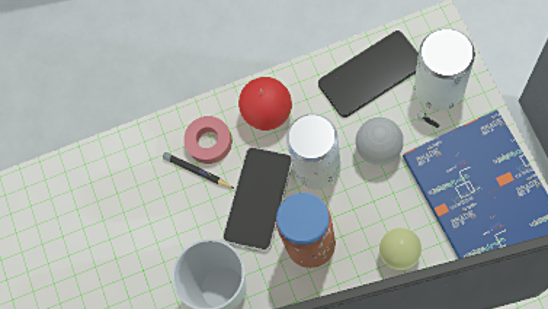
Find the depth of the can at (314, 150). Tell me briefly. Estimated at 95 cm.
Calculate the distance from the phone at (369, 74) to the ball at (380, 141). Tell me briefly. Roughly 14 cm.
What distance is the phone at (369, 74) from the camera at? Tell me briefly. Approximately 110 cm.
Give me the range from the camera to the ball at (380, 141). Tell me briefly. 101 cm or so.
Distance between pixel (284, 155) and pixel (112, 10) please
Tell me briefly. The distance is about 100 cm.
